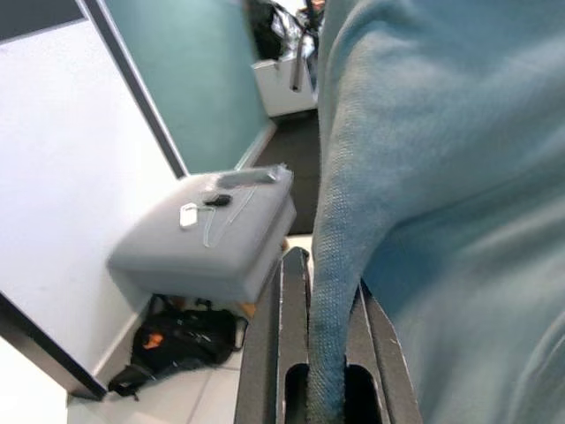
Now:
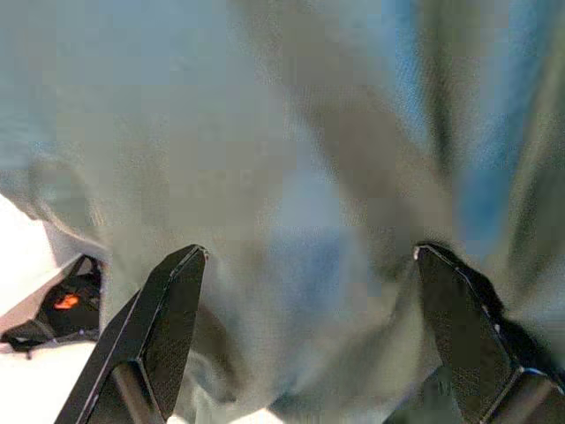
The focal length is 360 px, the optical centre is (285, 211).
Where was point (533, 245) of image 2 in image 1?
out of view
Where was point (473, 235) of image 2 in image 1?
out of view
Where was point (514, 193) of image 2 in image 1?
out of view
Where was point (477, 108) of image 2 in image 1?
out of view
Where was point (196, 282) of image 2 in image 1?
on the gripper
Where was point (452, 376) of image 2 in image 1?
out of view
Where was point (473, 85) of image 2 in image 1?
out of view
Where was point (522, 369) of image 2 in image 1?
out of view
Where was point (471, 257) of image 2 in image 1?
out of view
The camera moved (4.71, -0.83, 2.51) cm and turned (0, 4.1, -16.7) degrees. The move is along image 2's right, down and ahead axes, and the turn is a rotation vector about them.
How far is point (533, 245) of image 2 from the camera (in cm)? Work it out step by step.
Match in image 1: out of view, so can't triangulate
Estimated depth ≈ 7.1 cm
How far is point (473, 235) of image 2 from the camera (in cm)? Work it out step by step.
Match in image 1: out of view, so can't triangulate
Estimated depth ≈ 8.3 cm
